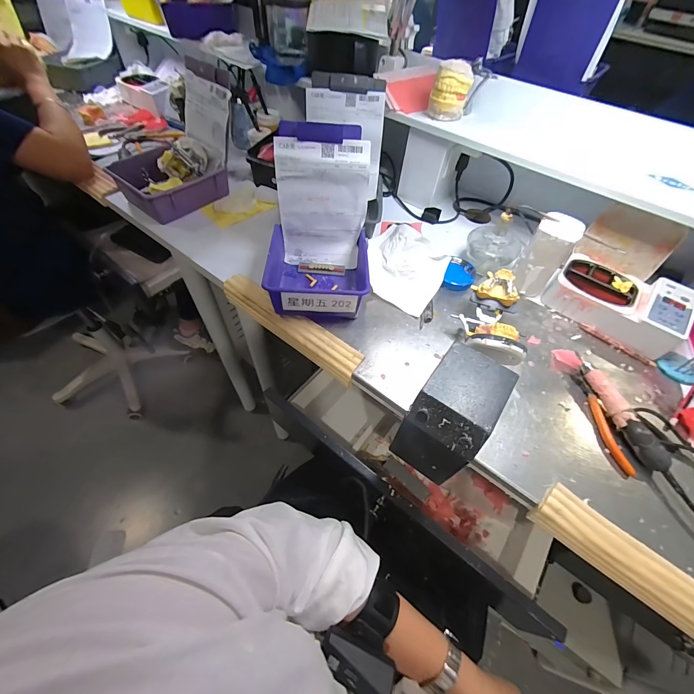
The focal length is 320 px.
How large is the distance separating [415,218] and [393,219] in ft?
0.153

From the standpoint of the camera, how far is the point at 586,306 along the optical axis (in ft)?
1.649

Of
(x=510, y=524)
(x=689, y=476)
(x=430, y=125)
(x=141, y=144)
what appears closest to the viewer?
(x=689, y=476)

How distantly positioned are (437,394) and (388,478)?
24.6 centimetres

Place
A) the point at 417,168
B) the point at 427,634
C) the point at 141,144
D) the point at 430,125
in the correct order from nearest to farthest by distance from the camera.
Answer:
the point at 427,634 < the point at 430,125 < the point at 417,168 < the point at 141,144

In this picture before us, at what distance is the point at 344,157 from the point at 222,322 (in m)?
0.553

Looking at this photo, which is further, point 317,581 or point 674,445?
point 674,445

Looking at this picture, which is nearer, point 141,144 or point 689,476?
point 689,476

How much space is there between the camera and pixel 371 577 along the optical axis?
341 millimetres

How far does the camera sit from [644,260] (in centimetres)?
53.2

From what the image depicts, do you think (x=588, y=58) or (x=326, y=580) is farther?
(x=588, y=58)

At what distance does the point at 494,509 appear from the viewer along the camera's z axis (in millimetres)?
508

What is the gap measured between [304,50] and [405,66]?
223mm

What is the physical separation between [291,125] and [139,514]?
4.003ft

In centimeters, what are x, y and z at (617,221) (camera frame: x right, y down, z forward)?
(45.8, -21.3, 53.6)

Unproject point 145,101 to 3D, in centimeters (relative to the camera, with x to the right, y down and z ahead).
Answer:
(-56.3, -68.5, 88.2)

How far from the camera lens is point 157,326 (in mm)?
1334

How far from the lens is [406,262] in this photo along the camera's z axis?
1.853 feet

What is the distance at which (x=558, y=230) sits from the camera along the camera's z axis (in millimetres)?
474

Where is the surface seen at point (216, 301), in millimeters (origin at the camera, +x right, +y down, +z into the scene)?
(-330, -115, 803)

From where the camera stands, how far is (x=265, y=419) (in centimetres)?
126.2

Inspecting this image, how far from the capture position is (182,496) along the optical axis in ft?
3.700

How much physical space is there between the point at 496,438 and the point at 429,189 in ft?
1.690
